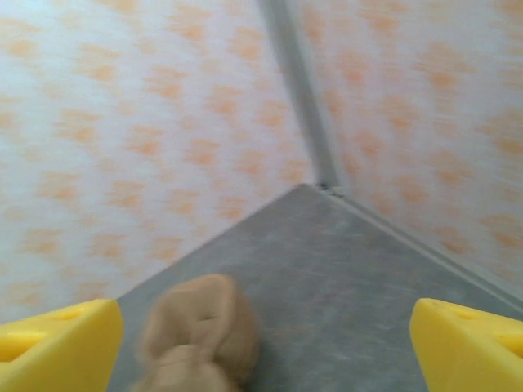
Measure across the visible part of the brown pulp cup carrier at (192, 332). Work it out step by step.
Physical size ~ 12.4 cm
Opposite edges: (143, 332), (257, 332)
Size in the image = 257 - 143 = 114 px
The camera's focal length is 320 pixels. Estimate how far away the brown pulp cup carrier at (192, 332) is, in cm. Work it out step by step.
Depth = focal length * physical size / size in the image = 320 * 12.4 / 114 = 34.8 cm
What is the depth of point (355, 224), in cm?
50.0
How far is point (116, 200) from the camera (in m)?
0.516
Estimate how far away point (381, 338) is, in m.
0.344
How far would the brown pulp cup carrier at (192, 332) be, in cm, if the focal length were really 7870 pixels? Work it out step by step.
Depth = focal length * physical size / size in the image = 7870 * 12.4 / 114 = 856.0 cm
